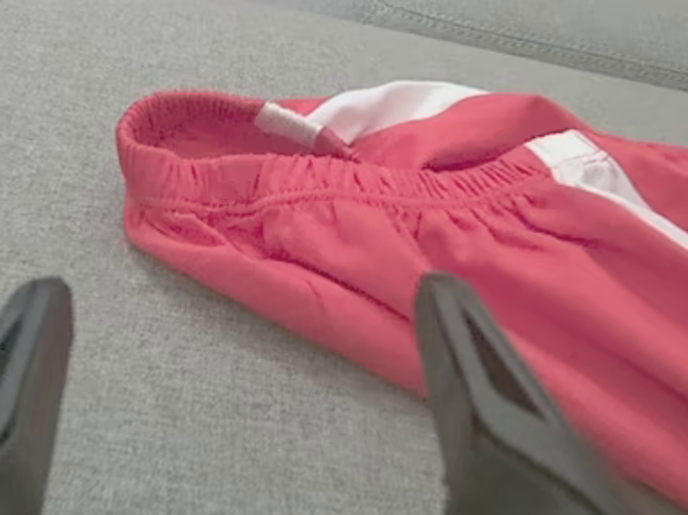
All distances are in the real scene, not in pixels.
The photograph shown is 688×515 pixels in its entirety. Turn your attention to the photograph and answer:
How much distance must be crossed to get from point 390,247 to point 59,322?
0.430 ft

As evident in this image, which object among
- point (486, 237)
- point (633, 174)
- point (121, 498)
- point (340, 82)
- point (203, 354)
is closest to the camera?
point (121, 498)

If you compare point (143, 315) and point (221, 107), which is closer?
point (143, 315)

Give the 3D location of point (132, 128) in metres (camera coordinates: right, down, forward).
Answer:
(-0.059, -0.036, 0.240)

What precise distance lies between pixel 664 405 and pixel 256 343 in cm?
9.9

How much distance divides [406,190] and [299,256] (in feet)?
0.123

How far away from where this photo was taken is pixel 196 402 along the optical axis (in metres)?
0.203

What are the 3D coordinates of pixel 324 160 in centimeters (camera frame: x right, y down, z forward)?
(-0.6, -2.7, 24.5)

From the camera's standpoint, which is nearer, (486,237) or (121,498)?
(121,498)

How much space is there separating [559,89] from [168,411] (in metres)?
0.296

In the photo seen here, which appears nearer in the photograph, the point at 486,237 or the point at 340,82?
the point at 486,237

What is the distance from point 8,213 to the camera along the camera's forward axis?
0.234 meters

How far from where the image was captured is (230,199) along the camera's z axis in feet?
0.782

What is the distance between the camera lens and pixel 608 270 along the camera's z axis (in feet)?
0.772

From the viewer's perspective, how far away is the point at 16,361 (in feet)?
0.285

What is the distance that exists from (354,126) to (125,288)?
9.9 cm

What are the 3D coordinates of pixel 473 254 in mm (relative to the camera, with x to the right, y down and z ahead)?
(33, -1, 232)

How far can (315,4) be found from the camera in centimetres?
68.1

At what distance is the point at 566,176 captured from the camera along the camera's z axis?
0.253 meters

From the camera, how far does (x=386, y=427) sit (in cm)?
21.4

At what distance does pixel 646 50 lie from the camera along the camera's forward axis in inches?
26.19

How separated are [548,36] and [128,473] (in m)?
0.540

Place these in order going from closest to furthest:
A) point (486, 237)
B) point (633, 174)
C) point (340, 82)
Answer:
1. point (486, 237)
2. point (633, 174)
3. point (340, 82)
